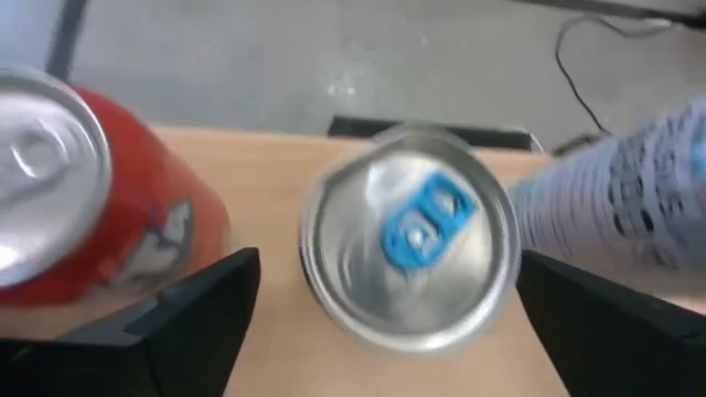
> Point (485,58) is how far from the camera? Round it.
58 in, roughly.
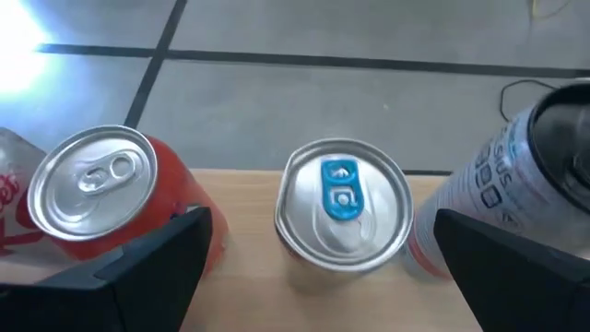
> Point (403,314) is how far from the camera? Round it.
8 in, roughly.
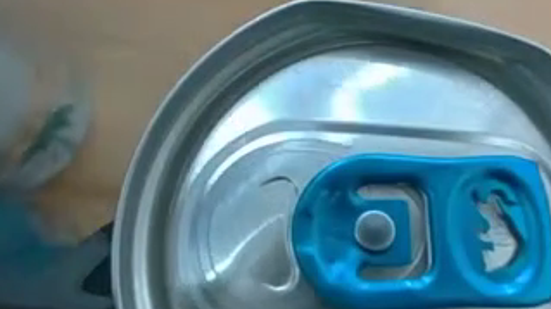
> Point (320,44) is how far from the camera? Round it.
3 in, roughly.
